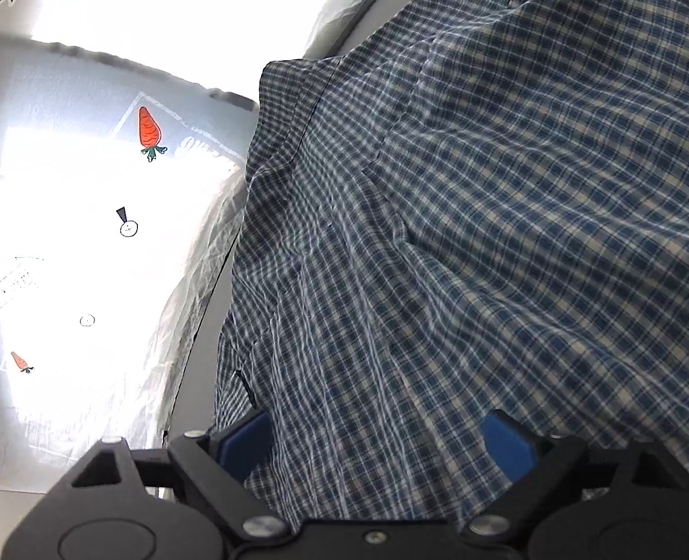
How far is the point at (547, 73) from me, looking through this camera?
approx. 158 millimeters

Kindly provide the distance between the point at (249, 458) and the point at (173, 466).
approx. 41 millimeters

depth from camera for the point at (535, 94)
approx. 169 millimeters

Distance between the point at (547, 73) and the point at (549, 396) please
approx. 159 millimeters

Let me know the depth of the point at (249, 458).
approx. 115 millimeters

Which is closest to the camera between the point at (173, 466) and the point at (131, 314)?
the point at (173, 466)

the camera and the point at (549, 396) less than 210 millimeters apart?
yep

